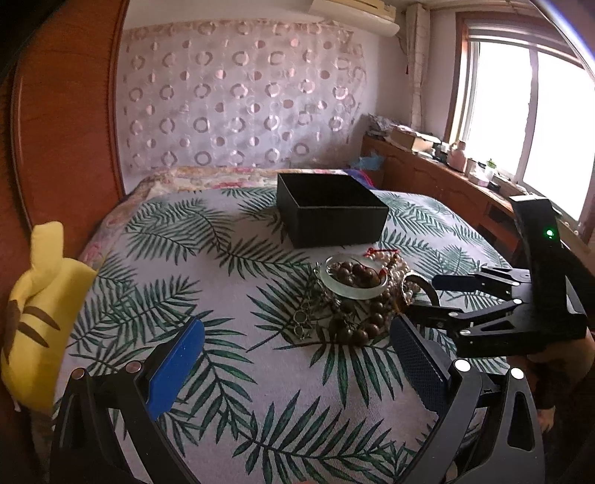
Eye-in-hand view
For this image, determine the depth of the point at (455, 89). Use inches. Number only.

48.6

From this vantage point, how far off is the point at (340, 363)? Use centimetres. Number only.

16.7

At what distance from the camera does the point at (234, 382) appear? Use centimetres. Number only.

14.6

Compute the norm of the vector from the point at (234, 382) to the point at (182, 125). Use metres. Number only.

2.128

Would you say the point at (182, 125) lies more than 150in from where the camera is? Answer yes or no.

no

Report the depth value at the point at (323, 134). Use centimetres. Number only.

197.8

